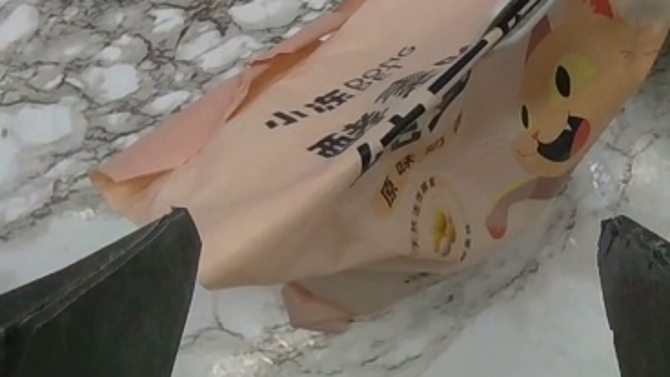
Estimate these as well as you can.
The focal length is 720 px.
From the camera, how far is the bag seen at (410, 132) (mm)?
212 mm.

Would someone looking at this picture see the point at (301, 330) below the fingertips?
Yes.

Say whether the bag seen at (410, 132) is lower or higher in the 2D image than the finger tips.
Higher.

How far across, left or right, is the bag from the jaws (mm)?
Right 2 mm.

